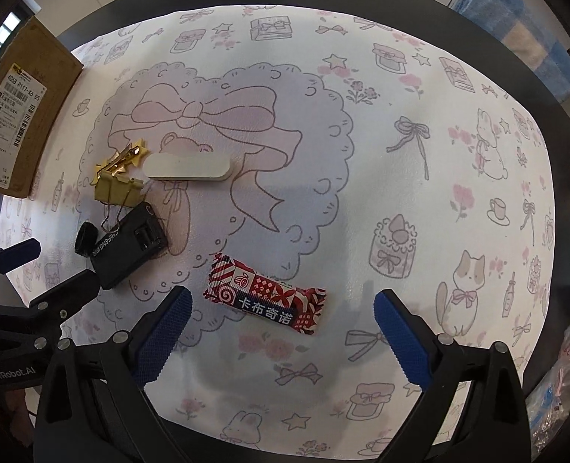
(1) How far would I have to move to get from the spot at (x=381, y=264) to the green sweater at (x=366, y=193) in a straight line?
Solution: no green sweater visible
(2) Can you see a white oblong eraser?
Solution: yes
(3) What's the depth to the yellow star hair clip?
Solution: 5.3 inches
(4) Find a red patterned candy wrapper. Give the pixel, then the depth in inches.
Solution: (x=265, y=293), 4.6 inches
